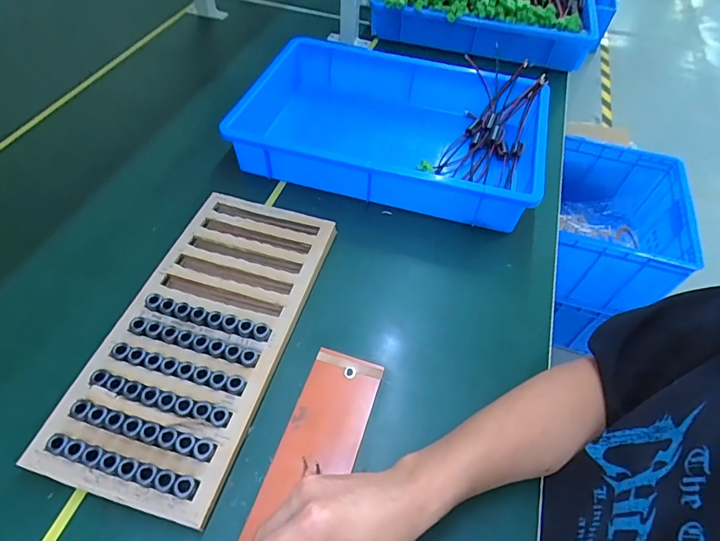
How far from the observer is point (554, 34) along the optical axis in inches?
29.43

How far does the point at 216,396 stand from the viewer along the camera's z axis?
0.424 metres

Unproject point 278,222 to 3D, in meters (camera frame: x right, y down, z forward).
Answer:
(-0.104, -0.061, 0.562)

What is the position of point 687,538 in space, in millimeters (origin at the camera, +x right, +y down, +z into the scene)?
(177, 145, 239)

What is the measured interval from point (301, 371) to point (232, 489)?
125 millimetres

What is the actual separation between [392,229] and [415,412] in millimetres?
246

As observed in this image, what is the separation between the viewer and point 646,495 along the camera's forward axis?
28.3 cm

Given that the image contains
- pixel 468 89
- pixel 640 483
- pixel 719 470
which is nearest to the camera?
pixel 719 470

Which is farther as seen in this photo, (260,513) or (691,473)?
(260,513)

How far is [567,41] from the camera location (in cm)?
78.7

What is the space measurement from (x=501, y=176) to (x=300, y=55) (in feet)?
1.195

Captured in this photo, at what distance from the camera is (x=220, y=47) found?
82.3 centimetres

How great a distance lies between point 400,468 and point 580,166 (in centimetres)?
111.3

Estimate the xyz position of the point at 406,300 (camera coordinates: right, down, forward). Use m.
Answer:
(0.056, 0.036, 0.532)

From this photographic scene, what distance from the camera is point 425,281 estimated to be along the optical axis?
0.552m

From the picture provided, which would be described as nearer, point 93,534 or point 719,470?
point 719,470

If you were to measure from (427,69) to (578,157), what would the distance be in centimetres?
70.3

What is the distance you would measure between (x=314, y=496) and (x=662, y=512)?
22.1cm

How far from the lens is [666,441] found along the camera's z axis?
0.295 meters

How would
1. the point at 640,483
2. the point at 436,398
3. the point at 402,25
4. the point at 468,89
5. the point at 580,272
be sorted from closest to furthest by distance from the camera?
the point at 640,483 < the point at 436,398 < the point at 468,89 < the point at 402,25 < the point at 580,272

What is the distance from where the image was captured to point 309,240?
0.547 meters

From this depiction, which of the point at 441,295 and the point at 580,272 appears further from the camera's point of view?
the point at 580,272

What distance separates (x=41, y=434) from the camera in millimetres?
396
